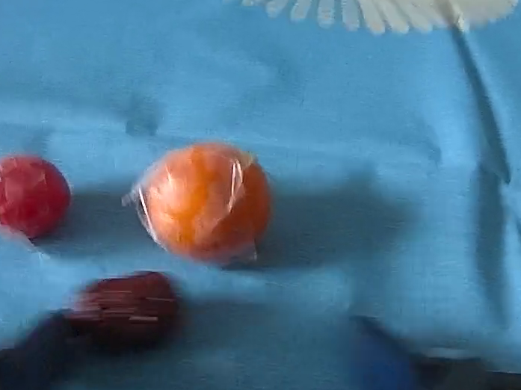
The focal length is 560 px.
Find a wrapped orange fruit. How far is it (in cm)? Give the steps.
Position in the image: (207, 212)
Edge pixels: (147, 172), (265, 230)
Span in the image = √((265 - 147)² + (230 - 172)²) = 131 px
Physical span ≈ 4.1 cm
Depth = focal length · physical span / span in the image = 560 · 4.1 / 131 = 17.5 cm
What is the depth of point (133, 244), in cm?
18.3
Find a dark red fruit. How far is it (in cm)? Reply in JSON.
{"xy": [136, 302], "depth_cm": 15.6}
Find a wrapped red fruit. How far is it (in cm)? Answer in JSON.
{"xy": [24, 193], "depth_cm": 17.8}
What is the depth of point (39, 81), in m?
0.255
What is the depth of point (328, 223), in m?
0.190
